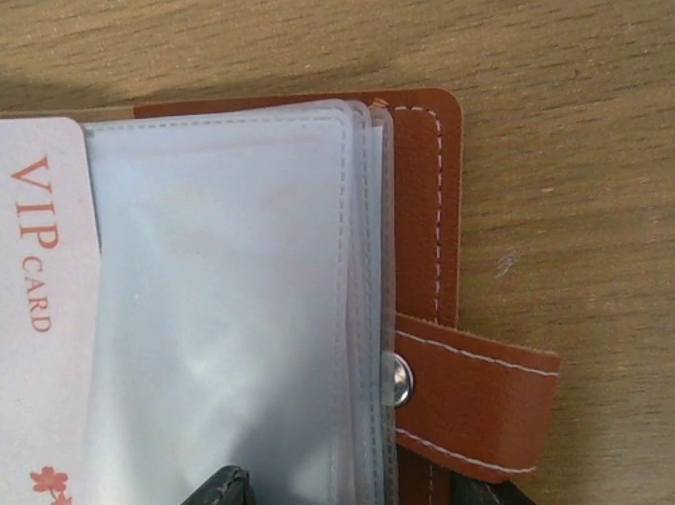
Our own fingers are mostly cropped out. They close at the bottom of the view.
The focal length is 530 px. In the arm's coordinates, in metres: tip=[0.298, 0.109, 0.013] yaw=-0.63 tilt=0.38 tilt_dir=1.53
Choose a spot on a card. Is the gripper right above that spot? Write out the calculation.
Card: pixel (11, 245)
Where the gripper would land: (356, 493)
Offset right in the image ≈ -0.058 m
Offset up in the image ≈ 0.046 m
Image right, in the arm's axes = (cos(yaw), sin(yaw)) = (cos(-0.63), sin(-0.63)) = (0.808, -0.589)
Image up, in the arm's axes = (-sin(yaw), cos(yaw)) = (0.589, 0.808)
Move = offset right × image right + offset up × image up = -0.058 × (0.808, -0.589) + 0.046 × (0.589, 0.808) = (-0.020, 0.071) m
New position = tip + move = (0.298, 0.109) + (-0.020, 0.071) = (0.278, 0.180) m
Length of the move = √((-0.020)² + 0.071²) = 0.074 m
Lined up (within 0.02 m)? 0.074 ≥ 0.02, so no
